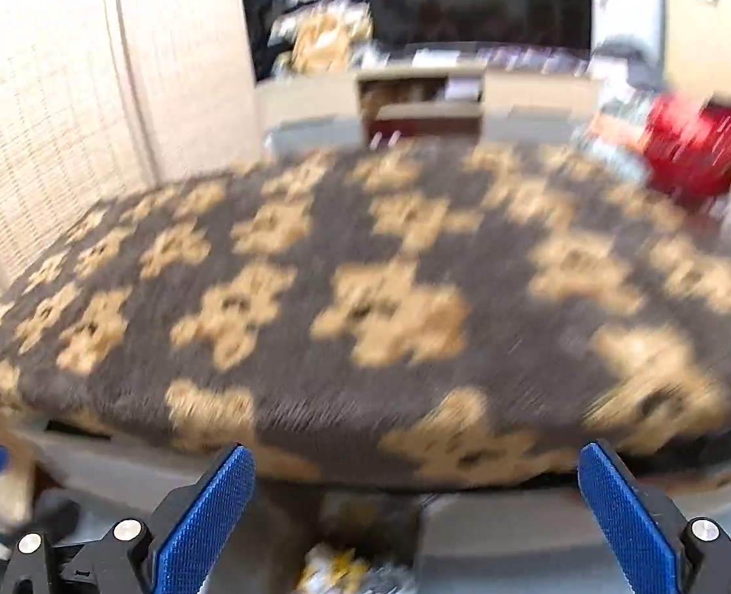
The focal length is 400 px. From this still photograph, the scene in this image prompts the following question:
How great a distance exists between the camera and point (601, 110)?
1389 millimetres

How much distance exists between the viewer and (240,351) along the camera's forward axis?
29.7 centimetres

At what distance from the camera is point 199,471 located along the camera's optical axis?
0.398 m

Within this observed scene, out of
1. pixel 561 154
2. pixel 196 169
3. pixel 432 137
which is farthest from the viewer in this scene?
pixel 432 137

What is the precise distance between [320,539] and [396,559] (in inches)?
4.14

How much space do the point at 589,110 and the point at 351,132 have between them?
39.57 inches

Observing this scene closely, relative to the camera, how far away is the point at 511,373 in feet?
0.790

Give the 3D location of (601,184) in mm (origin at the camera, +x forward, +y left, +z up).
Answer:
(464, -313, 161)

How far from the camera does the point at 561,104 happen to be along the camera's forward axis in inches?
53.76

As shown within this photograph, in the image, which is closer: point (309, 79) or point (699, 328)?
point (699, 328)

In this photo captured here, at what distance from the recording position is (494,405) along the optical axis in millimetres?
227

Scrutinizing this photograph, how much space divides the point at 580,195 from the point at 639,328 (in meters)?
0.248

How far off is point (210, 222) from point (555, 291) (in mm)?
427

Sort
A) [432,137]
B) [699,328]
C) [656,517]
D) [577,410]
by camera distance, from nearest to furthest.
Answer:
[656,517], [577,410], [699,328], [432,137]

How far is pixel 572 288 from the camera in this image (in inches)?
11.68

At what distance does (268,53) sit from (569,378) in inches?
77.83

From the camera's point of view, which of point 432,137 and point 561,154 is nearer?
point 561,154

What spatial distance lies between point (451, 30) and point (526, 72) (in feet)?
1.659

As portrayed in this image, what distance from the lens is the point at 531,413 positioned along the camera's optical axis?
22.1cm

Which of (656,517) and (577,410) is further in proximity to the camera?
(577,410)

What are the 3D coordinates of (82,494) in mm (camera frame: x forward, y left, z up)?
(609, 605, -382)

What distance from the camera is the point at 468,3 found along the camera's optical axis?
1481 millimetres

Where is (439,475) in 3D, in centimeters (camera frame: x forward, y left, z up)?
(27.4, -5.3, -13.2)
